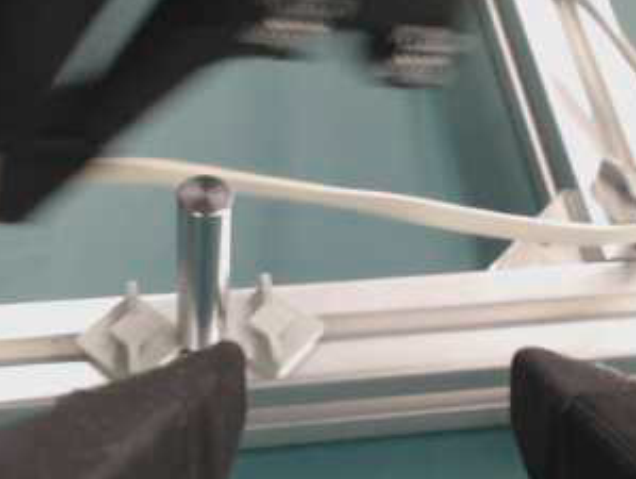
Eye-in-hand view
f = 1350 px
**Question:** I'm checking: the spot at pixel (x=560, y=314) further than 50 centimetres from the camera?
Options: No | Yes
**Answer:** No

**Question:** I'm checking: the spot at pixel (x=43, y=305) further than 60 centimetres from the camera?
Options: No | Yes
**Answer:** No

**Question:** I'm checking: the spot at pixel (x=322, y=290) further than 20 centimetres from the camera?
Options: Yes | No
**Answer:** Yes

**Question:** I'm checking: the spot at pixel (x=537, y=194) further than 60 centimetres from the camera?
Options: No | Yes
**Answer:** No

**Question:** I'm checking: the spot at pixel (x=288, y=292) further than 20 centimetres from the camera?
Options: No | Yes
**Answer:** Yes

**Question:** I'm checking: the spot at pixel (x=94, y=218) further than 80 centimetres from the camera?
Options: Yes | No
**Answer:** No

